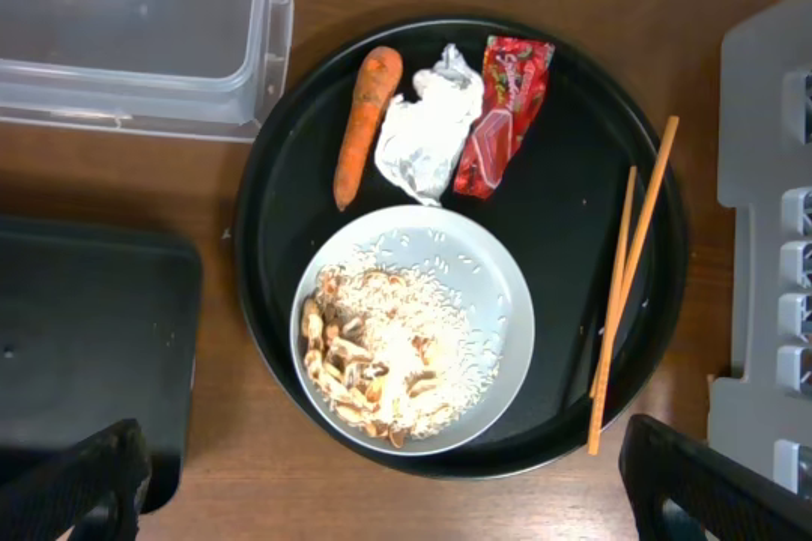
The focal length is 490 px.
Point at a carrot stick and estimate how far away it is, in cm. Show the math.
Position in the image: (361, 120)
Endpoints: (333, 194), (390, 46)
Size in the image = √((390 - 333)² + (194 - 46)²) = 159 px
Physical size ≈ 11.9 cm
Distance from the camera = focal length · physical size / size in the image = 490 · 11.9 / 159 = 36.7 cm
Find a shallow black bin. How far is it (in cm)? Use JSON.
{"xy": [44, 346], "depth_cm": 35.0}
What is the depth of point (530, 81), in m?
0.395
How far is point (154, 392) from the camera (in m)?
0.359
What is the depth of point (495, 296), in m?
0.392
